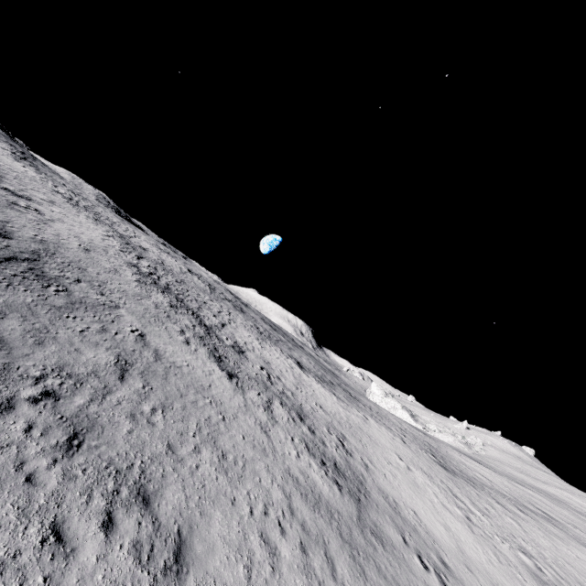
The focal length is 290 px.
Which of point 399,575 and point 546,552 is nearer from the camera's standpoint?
point 399,575

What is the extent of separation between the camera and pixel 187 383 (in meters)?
14.9

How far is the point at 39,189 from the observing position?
35875 millimetres

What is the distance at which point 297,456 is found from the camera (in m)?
15.3

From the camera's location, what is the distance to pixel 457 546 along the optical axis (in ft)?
54.9

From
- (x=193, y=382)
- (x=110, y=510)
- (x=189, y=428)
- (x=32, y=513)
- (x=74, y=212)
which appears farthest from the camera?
(x=74, y=212)

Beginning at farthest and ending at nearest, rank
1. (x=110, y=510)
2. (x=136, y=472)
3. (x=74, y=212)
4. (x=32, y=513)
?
(x=74, y=212) → (x=136, y=472) → (x=110, y=510) → (x=32, y=513)

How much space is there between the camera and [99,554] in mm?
6254

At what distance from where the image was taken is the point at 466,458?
45.8m

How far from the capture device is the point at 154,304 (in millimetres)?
22578

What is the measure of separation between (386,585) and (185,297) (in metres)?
28.3

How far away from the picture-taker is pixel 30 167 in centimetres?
5028

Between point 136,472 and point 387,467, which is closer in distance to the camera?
point 136,472

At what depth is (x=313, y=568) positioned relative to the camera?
31.3 ft

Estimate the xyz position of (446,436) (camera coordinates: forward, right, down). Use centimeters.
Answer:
(6256, 3275, 3060)

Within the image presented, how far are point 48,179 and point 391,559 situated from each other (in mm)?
67015

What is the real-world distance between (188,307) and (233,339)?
18.0ft

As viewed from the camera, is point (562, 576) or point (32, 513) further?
point (562, 576)

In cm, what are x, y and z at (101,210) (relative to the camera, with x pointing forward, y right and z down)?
(5809, -3803, -1643)

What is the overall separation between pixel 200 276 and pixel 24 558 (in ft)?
209

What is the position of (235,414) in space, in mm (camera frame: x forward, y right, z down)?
(15219, -2972, 6302)

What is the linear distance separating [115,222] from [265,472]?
55.6 m

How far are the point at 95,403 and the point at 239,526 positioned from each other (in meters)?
6.14
